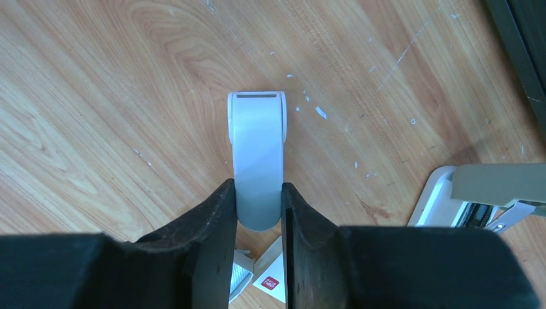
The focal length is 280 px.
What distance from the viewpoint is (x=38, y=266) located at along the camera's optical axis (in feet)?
0.10

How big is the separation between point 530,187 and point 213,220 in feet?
0.41

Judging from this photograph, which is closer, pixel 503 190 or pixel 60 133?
pixel 503 190

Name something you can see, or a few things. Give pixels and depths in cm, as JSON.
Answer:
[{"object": "pale grey-white stapler bar", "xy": [257, 135], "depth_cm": 12.0}]

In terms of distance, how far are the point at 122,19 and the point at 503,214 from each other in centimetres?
20.3

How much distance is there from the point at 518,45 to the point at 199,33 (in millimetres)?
153

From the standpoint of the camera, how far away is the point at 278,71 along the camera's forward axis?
0.473 feet

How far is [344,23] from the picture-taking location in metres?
0.14

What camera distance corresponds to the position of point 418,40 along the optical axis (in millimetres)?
144

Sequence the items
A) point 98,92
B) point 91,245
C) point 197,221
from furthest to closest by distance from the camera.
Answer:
1. point 98,92
2. point 197,221
3. point 91,245

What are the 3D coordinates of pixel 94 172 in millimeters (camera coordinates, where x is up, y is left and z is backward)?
(-11, 99, -154)

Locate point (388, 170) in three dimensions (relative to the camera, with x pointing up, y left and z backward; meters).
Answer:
(-0.010, -0.071, -0.166)

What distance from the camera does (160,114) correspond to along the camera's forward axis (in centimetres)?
14.7

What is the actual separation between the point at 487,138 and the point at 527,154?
0.03 m

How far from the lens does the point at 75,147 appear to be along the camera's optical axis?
14.9 centimetres

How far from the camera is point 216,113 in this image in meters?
0.15

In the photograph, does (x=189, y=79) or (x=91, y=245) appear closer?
(x=91, y=245)

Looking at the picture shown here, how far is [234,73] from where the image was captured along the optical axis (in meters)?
0.14
